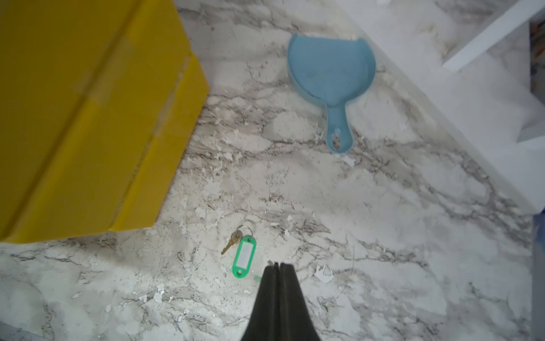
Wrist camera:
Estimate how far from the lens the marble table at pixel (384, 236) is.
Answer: around 10.6 inches
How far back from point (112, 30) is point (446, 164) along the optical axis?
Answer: around 6.7 inches
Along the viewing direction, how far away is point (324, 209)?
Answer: around 10.7 inches
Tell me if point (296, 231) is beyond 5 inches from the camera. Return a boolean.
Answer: true
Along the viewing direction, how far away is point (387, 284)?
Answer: around 10.2 inches
